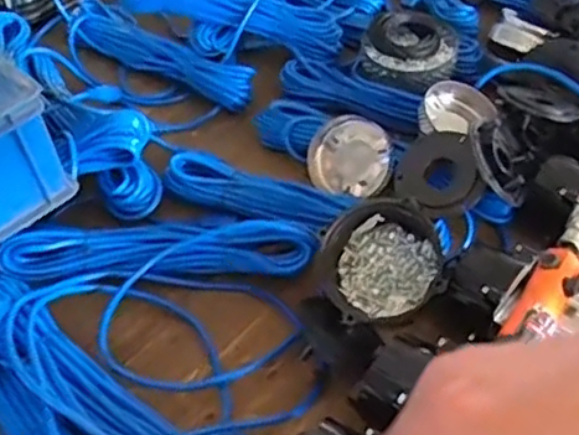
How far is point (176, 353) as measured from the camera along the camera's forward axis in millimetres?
762

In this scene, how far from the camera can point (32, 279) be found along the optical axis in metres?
0.82

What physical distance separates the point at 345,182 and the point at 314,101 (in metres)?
0.16

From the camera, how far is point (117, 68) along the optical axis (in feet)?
3.69

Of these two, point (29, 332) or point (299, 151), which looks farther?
point (299, 151)

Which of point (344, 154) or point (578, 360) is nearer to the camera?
point (578, 360)

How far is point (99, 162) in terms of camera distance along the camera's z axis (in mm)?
896

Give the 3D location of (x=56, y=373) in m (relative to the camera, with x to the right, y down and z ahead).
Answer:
(-0.210, 0.140, 0.711)

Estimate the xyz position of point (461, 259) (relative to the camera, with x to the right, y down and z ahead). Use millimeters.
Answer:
(180, 44, 771)

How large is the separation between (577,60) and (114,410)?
74.0 centimetres

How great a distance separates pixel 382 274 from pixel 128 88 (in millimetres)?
523

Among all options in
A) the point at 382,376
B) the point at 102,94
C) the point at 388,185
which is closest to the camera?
the point at 382,376

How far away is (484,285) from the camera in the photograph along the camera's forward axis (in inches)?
28.65

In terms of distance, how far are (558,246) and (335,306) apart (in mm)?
230

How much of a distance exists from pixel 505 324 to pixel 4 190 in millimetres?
523

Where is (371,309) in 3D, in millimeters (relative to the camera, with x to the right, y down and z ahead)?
(87, 96, 791)

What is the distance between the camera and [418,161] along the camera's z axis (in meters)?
0.85

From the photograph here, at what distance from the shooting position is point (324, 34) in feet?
3.62

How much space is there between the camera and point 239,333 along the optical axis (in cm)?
79.4

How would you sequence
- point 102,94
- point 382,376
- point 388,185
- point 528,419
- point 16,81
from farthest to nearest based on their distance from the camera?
point 102,94
point 388,185
point 16,81
point 382,376
point 528,419

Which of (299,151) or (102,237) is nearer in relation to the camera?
(102,237)

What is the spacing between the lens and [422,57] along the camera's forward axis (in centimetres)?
99.4

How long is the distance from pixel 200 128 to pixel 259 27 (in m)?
0.18
